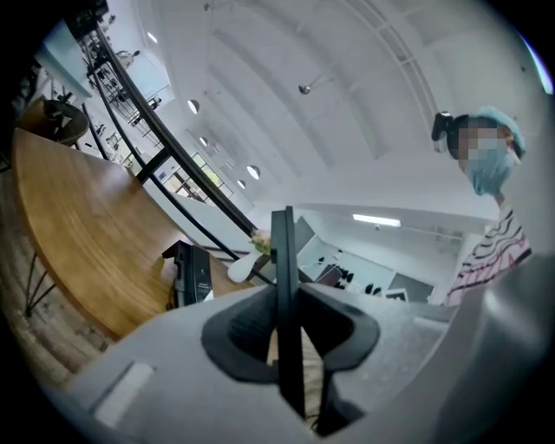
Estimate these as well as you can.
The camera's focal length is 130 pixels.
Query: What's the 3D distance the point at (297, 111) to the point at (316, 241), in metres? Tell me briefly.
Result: The point at (297, 111) and the point at (316, 241) are 4.33m apart.
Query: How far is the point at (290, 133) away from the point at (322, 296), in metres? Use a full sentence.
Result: A straight line from the point at (290, 133) to the point at (322, 296) would be 4.52m long.
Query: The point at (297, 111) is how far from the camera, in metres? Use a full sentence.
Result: From the viewpoint of this photo, the point at (297, 111) is 2.91m away.
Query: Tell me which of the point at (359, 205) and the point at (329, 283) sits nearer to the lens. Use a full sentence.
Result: Measured from the camera, the closer of the point at (359, 205) and the point at (329, 283) is the point at (329, 283).
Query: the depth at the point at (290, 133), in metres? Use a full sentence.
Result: The point at (290, 133) has a depth from the camera of 3.63m.
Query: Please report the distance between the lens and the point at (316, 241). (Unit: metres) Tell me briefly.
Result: The point at (316, 241) lies at roughly 4.88m from the camera.
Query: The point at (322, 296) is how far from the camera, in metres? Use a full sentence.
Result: The z-distance from the camera to the point at (322, 296) is 0.08m.
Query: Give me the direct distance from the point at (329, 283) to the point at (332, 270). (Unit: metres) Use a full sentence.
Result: The vector from the point at (329, 283) to the point at (332, 270) has a length of 0.15m.
